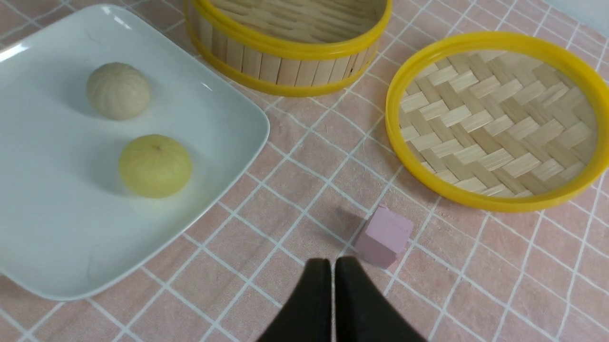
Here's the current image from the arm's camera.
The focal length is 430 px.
Relative to the camera, what is the 3D location of the pale beige steamed bun? Give three values in inches along the axes x right, y down, z forward.
(-6.5, -3.2, 14.4)
